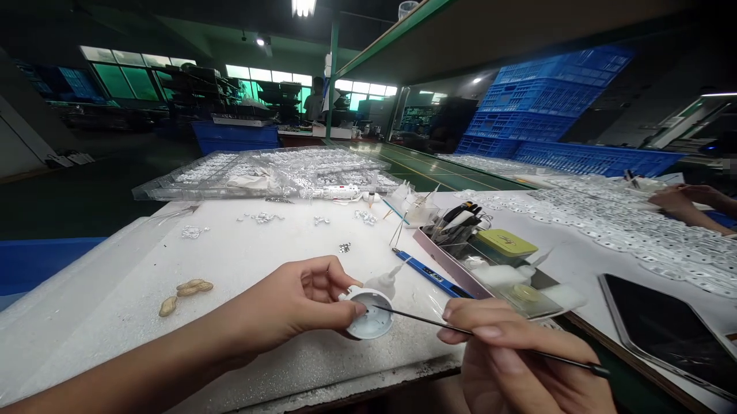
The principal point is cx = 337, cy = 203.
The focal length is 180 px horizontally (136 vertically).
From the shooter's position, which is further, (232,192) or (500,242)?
(232,192)

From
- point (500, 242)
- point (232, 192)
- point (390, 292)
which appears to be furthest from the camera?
point (232, 192)

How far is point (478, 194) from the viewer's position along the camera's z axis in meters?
0.562

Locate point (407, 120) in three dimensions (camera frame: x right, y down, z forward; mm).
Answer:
(2513, -3958, 6460)

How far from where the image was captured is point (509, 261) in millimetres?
260

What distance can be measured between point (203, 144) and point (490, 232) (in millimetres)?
2032

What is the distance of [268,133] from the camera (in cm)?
162.4

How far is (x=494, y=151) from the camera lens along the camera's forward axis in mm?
1402

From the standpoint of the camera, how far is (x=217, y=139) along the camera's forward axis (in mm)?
1546

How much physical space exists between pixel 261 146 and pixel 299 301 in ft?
6.333

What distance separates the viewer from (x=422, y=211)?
386 mm

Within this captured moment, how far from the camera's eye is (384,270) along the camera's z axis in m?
0.266

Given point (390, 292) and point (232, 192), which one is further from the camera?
point (232, 192)

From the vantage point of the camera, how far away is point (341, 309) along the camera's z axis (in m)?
0.125

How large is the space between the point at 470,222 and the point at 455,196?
12.93 inches

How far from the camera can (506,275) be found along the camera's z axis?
22.9 centimetres

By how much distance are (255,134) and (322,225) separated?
1.660 m

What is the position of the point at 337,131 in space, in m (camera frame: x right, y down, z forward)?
(0.004, -0.975, 1.830)

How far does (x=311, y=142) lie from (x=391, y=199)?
157.6cm

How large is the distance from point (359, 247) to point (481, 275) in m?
0.166

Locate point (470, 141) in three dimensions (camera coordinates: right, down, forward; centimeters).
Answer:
(115.0, -72.2, 155.3)

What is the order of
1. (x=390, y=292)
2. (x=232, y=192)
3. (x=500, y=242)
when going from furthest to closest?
1. (x=232, y=192)
2. (x=500, y=242)
3. (x=390, y=292)
